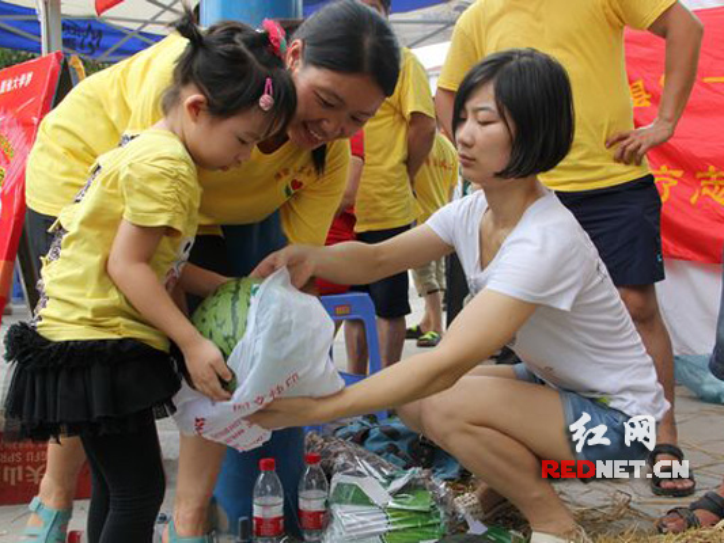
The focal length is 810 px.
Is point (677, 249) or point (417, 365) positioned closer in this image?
point (417, 365)

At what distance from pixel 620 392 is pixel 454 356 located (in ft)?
1.76

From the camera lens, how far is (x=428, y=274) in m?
5.92

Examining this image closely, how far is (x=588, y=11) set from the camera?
2.55 meters

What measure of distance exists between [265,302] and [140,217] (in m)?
0.29

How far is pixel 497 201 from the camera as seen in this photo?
6.38ft

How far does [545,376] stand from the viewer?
202cm

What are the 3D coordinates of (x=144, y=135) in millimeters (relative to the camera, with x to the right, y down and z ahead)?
(-440, -276, 1640)

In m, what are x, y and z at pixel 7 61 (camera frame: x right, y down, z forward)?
(-6.22, -3.68, 14.27)

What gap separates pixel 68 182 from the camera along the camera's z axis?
6.59 feet

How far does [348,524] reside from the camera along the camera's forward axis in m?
1.96

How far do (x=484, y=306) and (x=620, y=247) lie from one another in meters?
1.01

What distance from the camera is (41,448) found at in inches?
103

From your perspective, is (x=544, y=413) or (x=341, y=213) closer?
(x=544, y=413)

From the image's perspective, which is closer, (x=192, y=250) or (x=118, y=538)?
(x=118, y=538)

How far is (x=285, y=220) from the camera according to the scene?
85.4 inches

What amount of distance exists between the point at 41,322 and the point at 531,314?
104 centimetres

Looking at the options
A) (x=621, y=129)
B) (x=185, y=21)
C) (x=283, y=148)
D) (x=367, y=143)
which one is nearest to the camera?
(x=185, y=21)

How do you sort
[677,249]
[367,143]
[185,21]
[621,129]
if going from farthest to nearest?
[677,249] → [367,143] → [621,129] → [185,21]

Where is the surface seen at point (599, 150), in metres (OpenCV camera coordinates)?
(0.75, -0.38, 2.52)

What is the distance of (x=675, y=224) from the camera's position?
166 inches

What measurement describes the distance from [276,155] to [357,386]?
59cm

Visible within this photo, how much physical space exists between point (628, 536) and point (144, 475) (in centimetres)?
124
